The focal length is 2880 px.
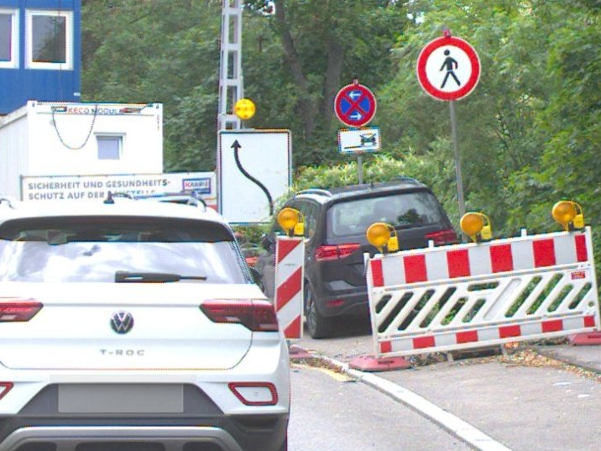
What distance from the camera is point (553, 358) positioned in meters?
25.5

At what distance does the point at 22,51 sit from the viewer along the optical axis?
214ft

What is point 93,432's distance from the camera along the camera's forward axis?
43.7ft

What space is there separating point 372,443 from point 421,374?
6832 millimetres

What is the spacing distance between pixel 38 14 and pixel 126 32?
9920 millimetres

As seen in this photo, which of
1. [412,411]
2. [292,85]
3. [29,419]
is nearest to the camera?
[29,419]

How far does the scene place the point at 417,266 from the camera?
26.3 metres

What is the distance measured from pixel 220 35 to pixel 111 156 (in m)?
5.83

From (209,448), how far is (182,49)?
46521 millimetres

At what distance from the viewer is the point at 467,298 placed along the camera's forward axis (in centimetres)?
3195

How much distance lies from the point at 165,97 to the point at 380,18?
597 centimetres

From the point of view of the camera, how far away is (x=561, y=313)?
30207mm

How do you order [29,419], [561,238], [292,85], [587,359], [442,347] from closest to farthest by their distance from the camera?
[29,419] < [587,359] < [442,347] < [561,238] < [292,85]

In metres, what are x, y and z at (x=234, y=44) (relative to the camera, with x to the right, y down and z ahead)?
(-1.29, -3.53, 56.45)

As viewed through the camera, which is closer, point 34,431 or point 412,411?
point 34,431

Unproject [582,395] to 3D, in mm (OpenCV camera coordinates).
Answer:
(2118, 1261, 21527)

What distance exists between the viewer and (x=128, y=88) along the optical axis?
192 ft

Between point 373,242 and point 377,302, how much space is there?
67 cm

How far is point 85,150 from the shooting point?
51.7 meters

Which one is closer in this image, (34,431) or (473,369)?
(34,431)

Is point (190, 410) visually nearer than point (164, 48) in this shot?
Yes

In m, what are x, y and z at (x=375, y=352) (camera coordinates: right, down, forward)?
(0.77, 1.29, 29.52)

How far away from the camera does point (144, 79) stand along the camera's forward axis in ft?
193
